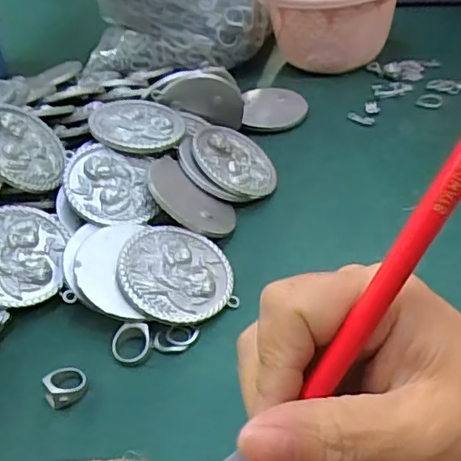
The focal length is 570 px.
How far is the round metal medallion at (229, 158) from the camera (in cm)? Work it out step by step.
Opposite edges: (193, 134), (275, 189)
Physical span ≈ 7.7 cm
Apparent span = √((275 − 193)² + (189 − 134)²) = 99 px
Depth = focal length × physical span ÷ apparent span = 570 × 7.7 ÷ 99 = 44.3 cm
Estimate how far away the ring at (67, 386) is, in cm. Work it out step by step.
Opposite edges: (42, 384), (87, 384)
Physical span ≈ 2.6 cm
Apparent span = 87 − 42 = 45 px
Depth = focal length × physical span ÷ apparent span = 570 × 2.6 ÷ 45 = 32.9 cm
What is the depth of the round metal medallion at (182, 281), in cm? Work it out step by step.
Opposite edges: (116, 275), (233, 275)
Physical span ≈ 7.6 cm
Apparent span = 233 − 116 = 117 px
Depth = focal length × physical span ÷ apparent span = 570 × 7.6 ÷ 117 = 37.0 cm
